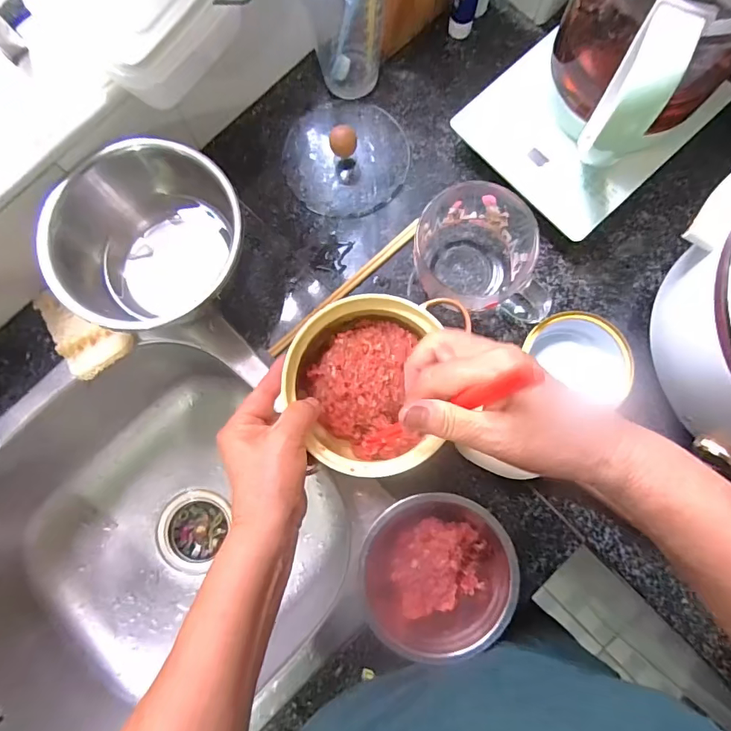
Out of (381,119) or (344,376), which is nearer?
(344,376)

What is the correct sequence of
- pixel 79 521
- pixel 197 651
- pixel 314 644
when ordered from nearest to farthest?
pixel 197 651
pixel 314 644
pixel 79 521

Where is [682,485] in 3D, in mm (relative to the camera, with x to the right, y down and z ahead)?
(164, 62, 228)

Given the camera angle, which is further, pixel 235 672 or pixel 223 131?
pixel 223 131

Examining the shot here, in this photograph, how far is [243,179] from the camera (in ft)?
1.649

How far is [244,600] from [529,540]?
269 mm

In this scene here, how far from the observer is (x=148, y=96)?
371mm

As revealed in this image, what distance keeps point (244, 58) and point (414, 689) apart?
0.595 m

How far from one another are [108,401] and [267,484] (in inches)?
12.74

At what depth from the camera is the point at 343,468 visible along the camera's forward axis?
35.7 centimetres

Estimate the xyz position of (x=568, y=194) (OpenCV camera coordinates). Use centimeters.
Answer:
(20.2, -16.9, 45.0)

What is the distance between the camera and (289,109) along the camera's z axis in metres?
0.518

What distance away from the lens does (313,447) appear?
360mm

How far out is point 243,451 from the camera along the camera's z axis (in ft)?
1.084

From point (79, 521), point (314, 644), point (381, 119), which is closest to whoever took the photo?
point (314, 644)

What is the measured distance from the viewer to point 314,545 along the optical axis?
1.878 feet

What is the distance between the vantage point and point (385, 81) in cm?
52.1

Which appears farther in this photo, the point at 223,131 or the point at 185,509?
the point at 185,509

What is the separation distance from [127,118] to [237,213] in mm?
139

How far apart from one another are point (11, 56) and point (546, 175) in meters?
0.505

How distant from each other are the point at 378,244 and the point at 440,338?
0.216 meters

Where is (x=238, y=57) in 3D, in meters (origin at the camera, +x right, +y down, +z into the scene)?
(-0.131, -0.317, 0.476)

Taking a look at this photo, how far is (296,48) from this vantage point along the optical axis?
0.500m
